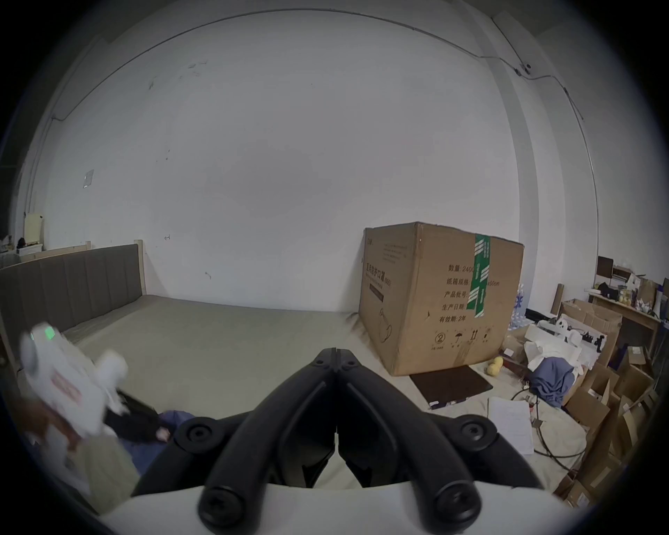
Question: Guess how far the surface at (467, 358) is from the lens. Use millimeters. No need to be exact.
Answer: 591 mm.

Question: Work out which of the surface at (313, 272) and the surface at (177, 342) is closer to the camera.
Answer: The surface at (177, 342).

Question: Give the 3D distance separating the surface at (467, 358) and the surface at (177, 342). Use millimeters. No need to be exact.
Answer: 1114 mm.

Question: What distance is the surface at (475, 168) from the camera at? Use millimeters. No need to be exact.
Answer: 1091 mm.

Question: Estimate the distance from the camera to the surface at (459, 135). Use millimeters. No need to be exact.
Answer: 1042 mm.

